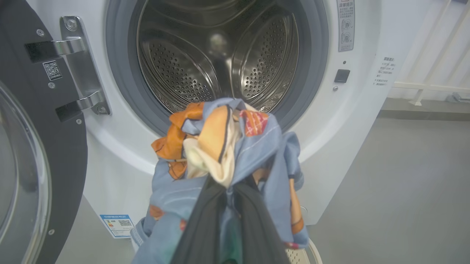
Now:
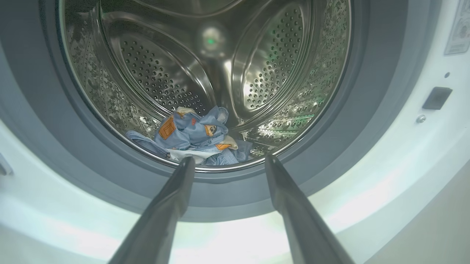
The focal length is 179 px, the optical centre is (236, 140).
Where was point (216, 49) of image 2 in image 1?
[220, 50]
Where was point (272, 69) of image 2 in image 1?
[263, 65]
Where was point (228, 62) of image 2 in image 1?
[229, 60]
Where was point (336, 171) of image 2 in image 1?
[290, 121]
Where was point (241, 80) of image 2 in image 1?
[239, 73]
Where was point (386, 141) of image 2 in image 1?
[317, 102]
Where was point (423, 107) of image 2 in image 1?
[335, 81]
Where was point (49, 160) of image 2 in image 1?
[134, 107]
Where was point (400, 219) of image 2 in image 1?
[341, 161]
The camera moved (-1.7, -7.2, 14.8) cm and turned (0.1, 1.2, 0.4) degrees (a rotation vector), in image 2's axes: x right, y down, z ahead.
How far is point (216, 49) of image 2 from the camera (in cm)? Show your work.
In image 1: (220, 50)
Lens distortion: small
Corrected for the turn = (220, 50) rotated by (-0.1, -1.2, -0.4) degrees = (216, 50)
Parallax in y = 50 − 49 = 1 px, too small to triangulate
Estimated depth ≈ 44.8 cm
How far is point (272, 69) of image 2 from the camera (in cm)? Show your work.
In image 1: (263, 65)
Lens distortion: small
Corrected for the turn = (263, 65) rotated by (-0.1, -1.2, -0.4) degrees = (259, 65)
Parallax in x = 259 − 272 = -13 px
Pixels from centre = 259 − 236 = 23 px
Depth = (focal length × move right − pixels from centre × move ahead) / parallax = (179 × (-1.7) − 23 × 14.8) / (-13) = (-304.3 − 340.4) / (-13) = -644.7 / (-13) = 49.6 cm
